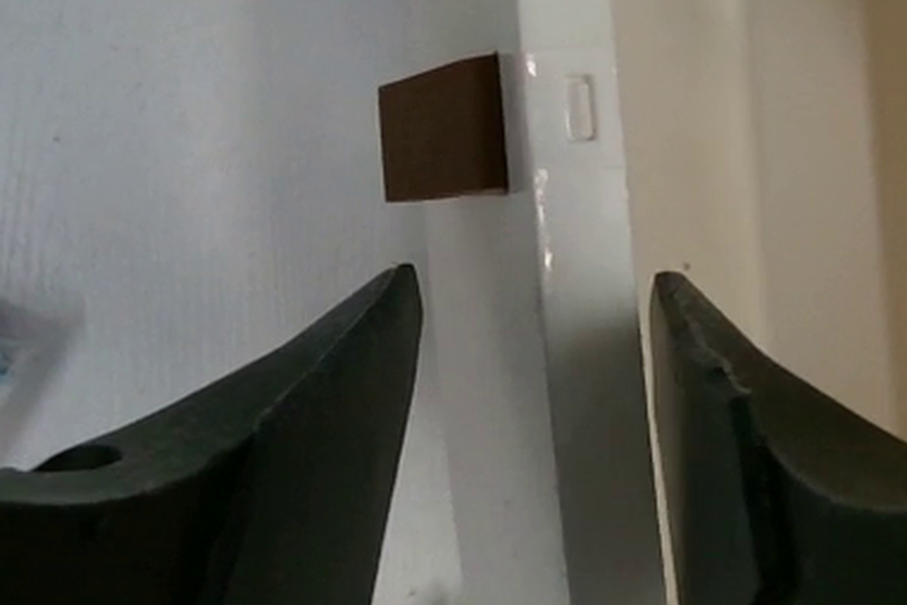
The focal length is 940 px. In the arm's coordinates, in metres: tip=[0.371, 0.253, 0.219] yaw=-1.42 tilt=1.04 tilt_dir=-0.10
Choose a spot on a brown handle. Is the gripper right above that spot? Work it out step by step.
Brown handle: at (446, 132)
Going straight down, the gripper lands at: (532, 294)
Error right in the picture ≈ -0.016 m
Error up in the picture ≈ 0.025 m
Picture right, in the arm's axes = (cos(yaw), sin(yaw)) = (cos(-1.42), sin(-1.42)) = (0.150, -0.989)
Picture up, in the arm's axes = (-sin(yaw), cos(yaw)) = (0.989, 0.150)
Move = error right × picture right + error up × picture up = -0.016 × (0.150, -0.989) + 0.025 × (0.989, 0.150) = (0.022, 0.020) m
Target = tip + move = (0.371, 0.253) + (0.022, 0.020) = (0.393, 0.273) m
Distance to move = √(0.022² + 0.020²) = 0.030 m
Lined up (within 0.02 m)? 0.030 ≥ 0.02, so no
